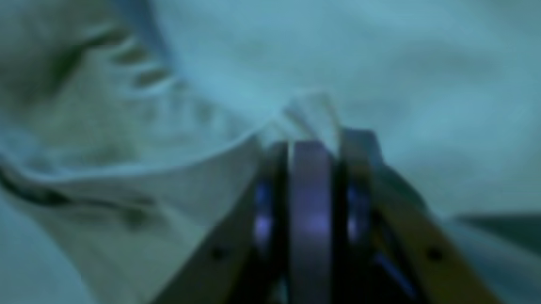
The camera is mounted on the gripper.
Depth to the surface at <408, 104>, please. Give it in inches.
5.2
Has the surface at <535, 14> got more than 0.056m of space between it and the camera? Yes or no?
yes
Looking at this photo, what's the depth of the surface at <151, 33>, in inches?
6.1
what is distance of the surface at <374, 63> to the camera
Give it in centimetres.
13.5
